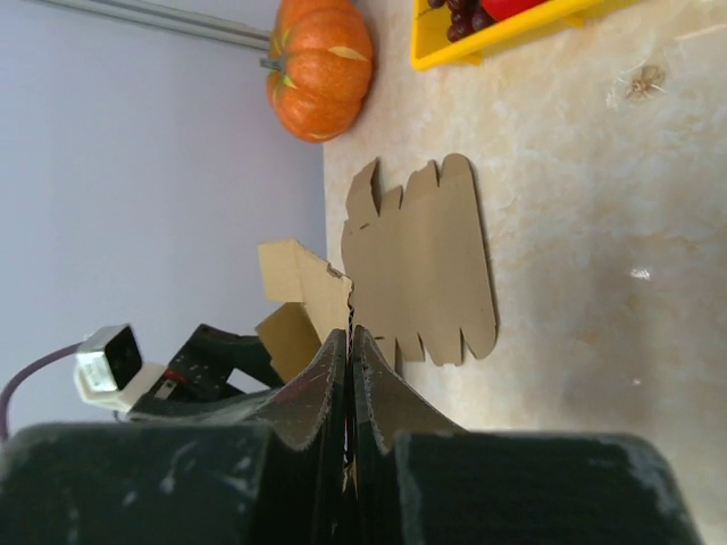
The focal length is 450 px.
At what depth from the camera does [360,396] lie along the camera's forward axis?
9.0 cm

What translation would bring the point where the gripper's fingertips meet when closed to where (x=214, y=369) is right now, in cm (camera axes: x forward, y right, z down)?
(24.0, -12.7, 6.2)

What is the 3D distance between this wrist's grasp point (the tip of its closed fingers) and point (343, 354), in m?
0.033

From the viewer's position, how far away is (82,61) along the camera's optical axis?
71.7cm

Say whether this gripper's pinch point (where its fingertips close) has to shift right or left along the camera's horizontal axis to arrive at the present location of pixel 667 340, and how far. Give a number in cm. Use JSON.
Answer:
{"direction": "right", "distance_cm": 23.5}

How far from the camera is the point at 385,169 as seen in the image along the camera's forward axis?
677 mm

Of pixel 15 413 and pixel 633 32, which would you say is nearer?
pixel 633 32

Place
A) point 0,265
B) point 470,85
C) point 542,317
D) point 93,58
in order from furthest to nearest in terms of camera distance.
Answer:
point 93,58
point 0,265
point 470,85
point 542,317

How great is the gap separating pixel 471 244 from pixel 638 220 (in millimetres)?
184

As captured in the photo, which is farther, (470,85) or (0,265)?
(0,265)

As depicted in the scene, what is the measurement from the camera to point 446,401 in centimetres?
56.6

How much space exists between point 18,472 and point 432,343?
1.849 ft

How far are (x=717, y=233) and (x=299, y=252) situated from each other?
0.943 feet

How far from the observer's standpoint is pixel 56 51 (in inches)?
27.56

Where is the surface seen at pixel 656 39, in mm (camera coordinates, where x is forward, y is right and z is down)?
(336, 224, -181)

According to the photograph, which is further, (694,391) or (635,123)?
(635,123)

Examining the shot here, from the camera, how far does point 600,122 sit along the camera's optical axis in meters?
0.376

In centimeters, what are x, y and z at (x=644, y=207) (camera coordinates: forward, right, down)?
(34.7, 22.1, -5.4)

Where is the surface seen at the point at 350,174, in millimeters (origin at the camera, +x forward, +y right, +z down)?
(773, -23, -177)

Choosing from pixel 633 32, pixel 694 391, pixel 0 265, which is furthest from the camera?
pixel 0 265

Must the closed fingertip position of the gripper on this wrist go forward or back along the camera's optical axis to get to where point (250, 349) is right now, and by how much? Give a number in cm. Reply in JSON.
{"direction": "forward", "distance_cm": 24.2}

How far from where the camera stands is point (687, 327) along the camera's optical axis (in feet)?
1.058

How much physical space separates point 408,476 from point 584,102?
43.8cm

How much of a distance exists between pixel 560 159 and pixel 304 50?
399 mm

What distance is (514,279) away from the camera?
465 millimetres

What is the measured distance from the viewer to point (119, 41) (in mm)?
743

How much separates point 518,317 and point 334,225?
45.2 cm
